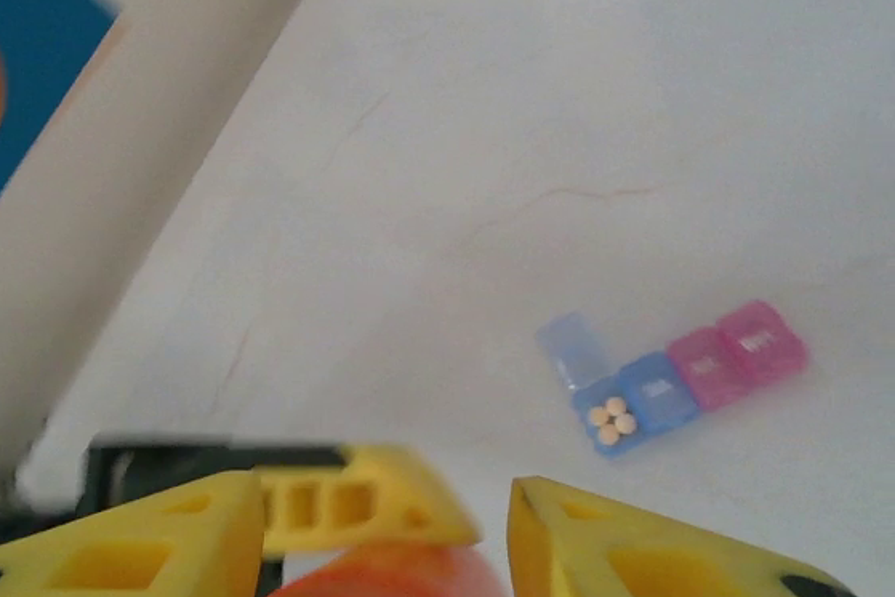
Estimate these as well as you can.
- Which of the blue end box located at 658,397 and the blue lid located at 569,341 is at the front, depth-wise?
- The blue end box
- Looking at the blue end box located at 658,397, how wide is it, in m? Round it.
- About 0.03 m
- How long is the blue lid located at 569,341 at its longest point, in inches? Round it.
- About 2 in
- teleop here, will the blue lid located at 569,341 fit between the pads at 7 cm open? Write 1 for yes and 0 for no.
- 1
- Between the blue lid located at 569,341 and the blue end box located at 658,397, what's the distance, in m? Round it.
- About 0.07 m
